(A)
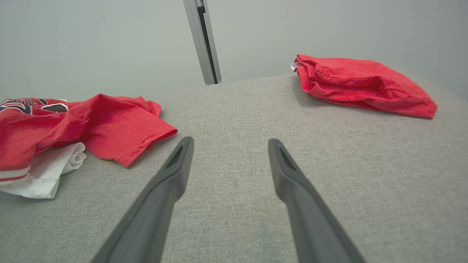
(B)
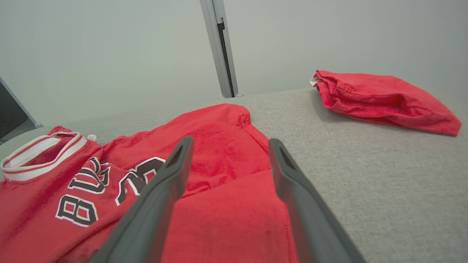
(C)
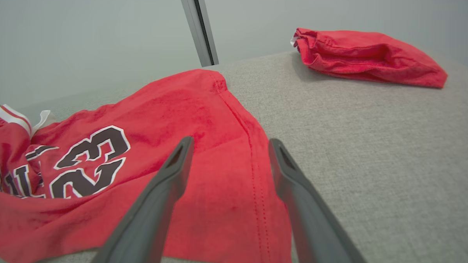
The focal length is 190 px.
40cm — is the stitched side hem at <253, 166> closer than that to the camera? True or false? true
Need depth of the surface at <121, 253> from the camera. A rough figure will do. about 5cm
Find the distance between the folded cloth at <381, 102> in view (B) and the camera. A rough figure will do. about 24cm
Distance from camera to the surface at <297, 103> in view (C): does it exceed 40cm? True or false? false
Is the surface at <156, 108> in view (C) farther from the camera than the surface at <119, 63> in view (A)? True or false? false
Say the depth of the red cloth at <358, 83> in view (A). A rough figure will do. about 24cm
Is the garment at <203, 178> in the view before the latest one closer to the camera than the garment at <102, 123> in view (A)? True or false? true
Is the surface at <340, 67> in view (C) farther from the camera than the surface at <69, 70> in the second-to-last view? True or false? false
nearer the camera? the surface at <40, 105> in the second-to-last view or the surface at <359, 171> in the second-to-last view the surface at <359, 171> in the second-to-last view
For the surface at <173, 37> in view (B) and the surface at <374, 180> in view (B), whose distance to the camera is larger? the surface at <173, 37> in view (B)
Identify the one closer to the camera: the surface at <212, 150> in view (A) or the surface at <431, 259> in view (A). the surface at <431, 259> in view (A)
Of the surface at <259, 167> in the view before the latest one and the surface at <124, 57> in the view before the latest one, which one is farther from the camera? the surface at <124, 57> in the view before the latest one
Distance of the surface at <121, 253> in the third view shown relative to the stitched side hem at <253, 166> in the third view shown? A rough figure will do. about 11cm
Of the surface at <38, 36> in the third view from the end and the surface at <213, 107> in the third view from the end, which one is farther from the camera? the surface at <38, 36> in the third view from the end
